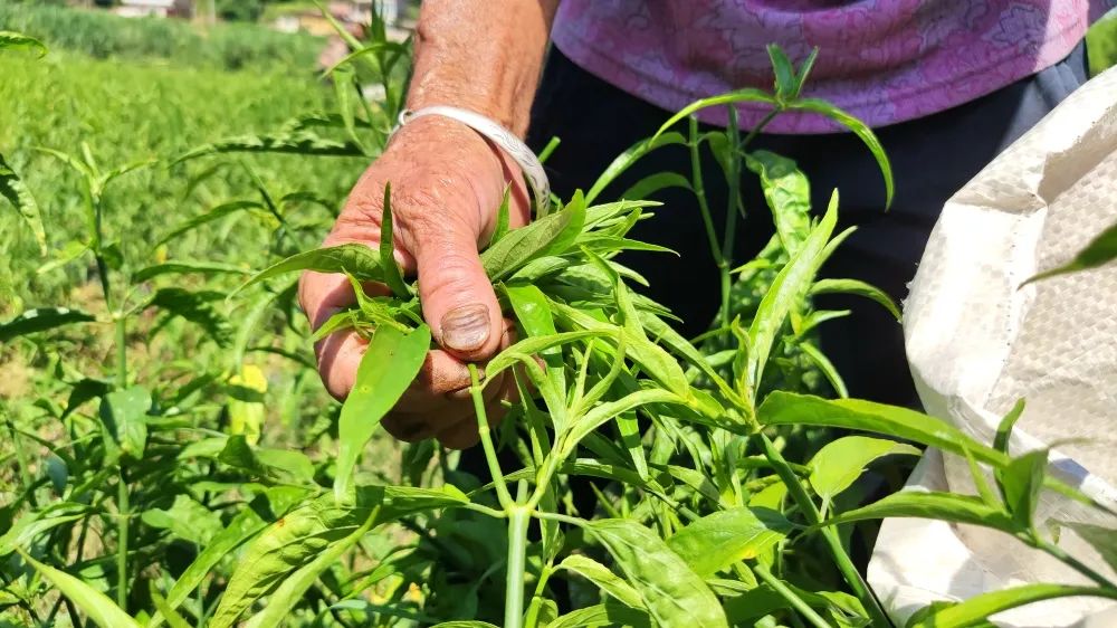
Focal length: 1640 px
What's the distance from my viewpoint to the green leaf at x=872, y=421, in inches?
roughly 21.3 inches
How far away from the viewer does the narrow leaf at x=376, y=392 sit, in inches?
roughly 23.0 inches
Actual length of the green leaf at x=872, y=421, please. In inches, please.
roughly 3.3 inches
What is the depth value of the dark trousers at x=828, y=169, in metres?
roughly 1.015 metres
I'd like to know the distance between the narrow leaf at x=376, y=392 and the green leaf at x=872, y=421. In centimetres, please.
roughly 17.4 centimetres
